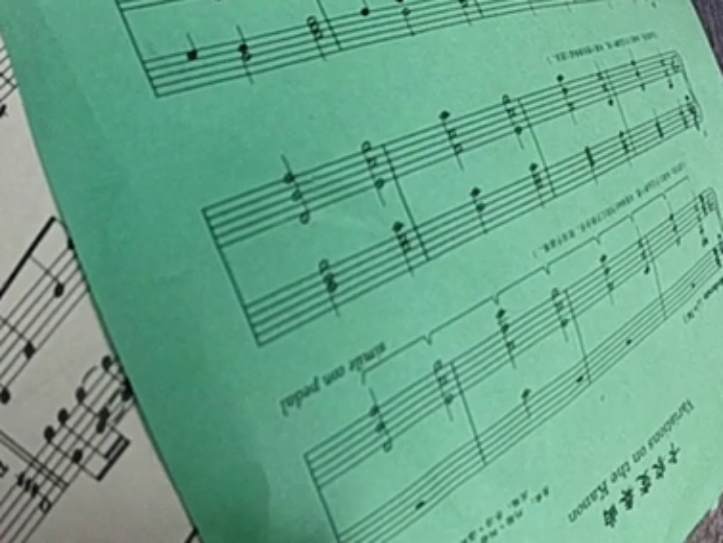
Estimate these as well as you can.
What's the range from the camera to the spot at pixel (x=56, y=85)? I need it in inches. A rough figure will do.
4 inches
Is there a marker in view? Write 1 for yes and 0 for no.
0
I'm checking: the green sheet at (x=426, y=173) further than 3.6 inches from the camera? Write 1 for yes and 0 for no. It may not be in the frame, in which case answer unknown.
1
